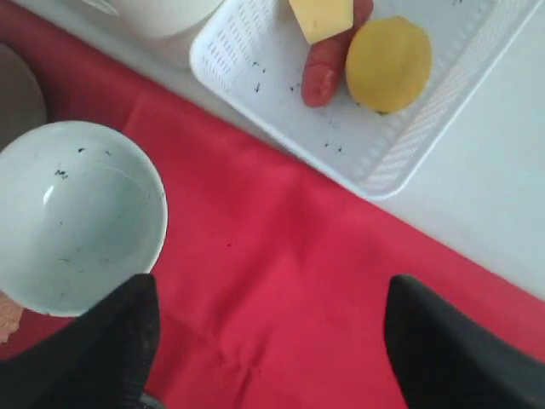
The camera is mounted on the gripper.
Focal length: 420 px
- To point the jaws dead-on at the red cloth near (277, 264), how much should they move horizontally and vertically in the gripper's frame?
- Right 0.5 cm and down 9.0 cm
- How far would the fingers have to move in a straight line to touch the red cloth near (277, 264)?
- About 19.6 cm
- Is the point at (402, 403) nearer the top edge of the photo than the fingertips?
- No
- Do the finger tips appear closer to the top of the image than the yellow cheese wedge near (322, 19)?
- No
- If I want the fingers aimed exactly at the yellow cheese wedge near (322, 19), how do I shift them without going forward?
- Right 3.5 cm and up 8.1 cm
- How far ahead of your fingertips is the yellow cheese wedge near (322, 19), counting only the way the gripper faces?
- About 20.5 cm
